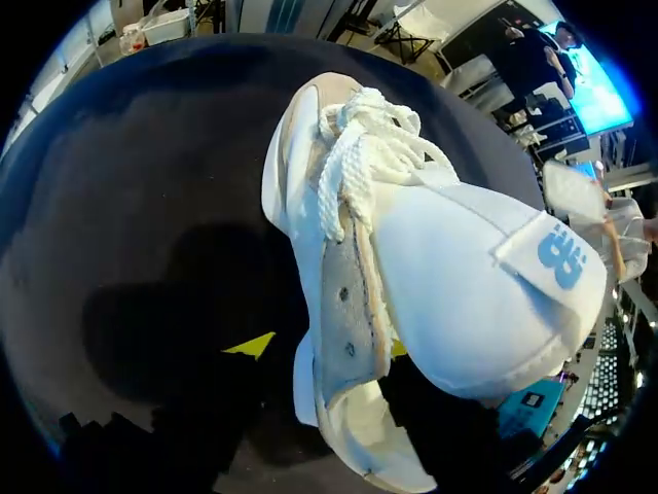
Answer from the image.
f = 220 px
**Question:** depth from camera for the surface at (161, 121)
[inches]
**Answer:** 5 inches

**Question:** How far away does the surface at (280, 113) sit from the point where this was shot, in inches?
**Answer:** 6 inches

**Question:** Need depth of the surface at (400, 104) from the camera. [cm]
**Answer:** 22 centimetres

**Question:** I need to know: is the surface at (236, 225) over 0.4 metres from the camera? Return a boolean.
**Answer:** False

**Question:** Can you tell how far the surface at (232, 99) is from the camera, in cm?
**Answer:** 15 centimetres

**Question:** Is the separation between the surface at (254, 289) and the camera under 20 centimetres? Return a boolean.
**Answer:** True

